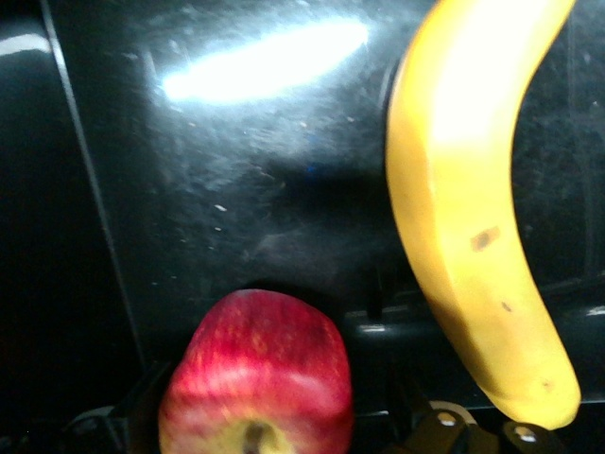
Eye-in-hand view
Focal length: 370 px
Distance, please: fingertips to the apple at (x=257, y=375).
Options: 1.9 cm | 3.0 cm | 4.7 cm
4.7 cm

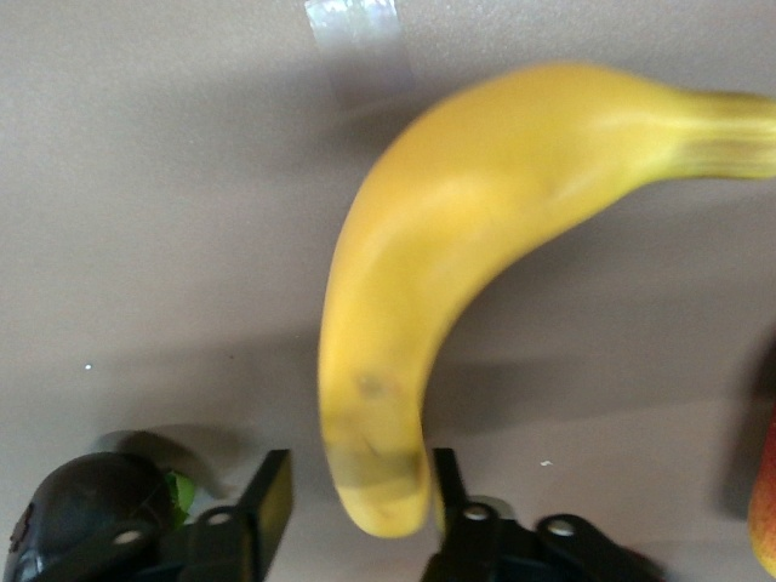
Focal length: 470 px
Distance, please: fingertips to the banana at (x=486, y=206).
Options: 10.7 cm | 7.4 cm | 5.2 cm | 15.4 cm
10.7 cm

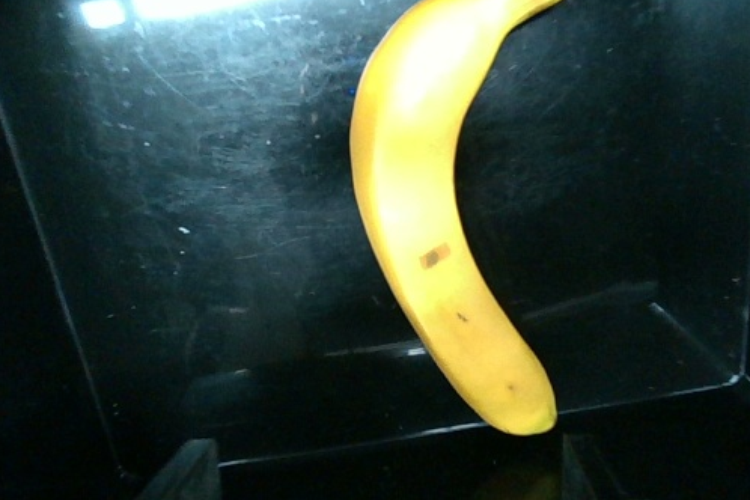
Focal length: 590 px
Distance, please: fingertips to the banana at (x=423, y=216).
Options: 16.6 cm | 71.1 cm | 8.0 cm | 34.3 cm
8.0 cm

